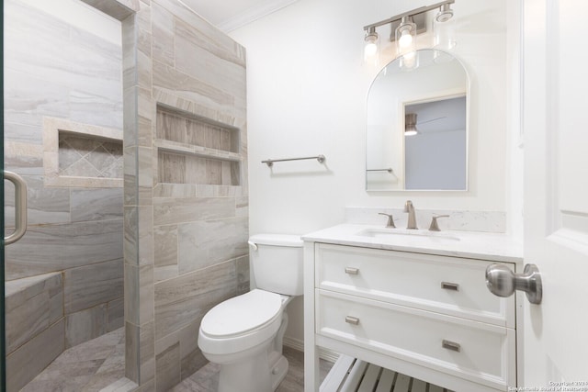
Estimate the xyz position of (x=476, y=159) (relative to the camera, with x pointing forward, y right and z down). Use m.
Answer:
(1.33, 0.97, -0.20)

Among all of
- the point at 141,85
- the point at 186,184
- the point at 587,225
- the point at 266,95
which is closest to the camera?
the point at 587,225

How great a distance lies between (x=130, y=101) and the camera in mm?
1343

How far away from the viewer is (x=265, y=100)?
6.40ft

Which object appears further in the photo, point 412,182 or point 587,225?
point 412,182

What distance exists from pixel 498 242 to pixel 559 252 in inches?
34.3

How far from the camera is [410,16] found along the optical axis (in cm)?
139

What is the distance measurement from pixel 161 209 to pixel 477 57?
191 cm

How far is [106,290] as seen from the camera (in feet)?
6.55

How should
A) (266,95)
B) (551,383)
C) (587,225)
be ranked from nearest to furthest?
(587,225), (551,383), (266,95)

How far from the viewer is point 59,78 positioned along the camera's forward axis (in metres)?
1.74

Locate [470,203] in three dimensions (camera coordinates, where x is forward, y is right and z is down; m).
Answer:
(1.34, 0.94, 0.04)

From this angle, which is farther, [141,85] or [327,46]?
[327,46]

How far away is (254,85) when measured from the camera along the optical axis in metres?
2.00

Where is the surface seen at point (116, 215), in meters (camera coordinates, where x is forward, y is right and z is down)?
(2.06, -1.46, 0.16)

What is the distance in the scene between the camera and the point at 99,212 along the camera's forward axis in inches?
77.7

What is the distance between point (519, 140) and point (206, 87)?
1761 millimetres

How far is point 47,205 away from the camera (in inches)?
67.1

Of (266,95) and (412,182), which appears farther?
(266,95)

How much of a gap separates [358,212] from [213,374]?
138cm

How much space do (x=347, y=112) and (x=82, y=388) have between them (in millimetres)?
2252

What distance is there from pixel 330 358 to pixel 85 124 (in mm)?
2417

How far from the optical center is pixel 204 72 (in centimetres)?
171
